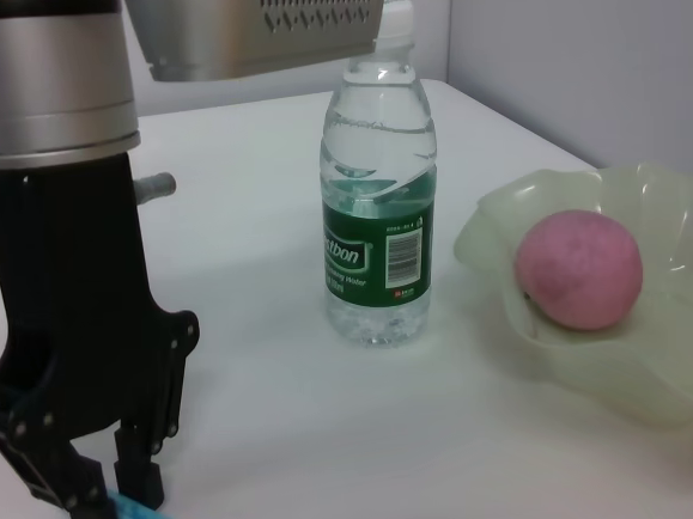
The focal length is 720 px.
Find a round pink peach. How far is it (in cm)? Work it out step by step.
Position in the image: (579, 269)
Opposite edges: (539, 223), (627, 314)
Apparent size = sqrt((627 - 539)^2 + (314 - 223)^2) = 127 px
Physical size ≈ 6.6 cm
Distance from the camera = focal length * physical size / apparent size = 720 * 6.6 / 127 = 37.4 cm
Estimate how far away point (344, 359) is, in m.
0.389
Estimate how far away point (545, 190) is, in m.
0.453
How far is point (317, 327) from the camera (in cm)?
41.5
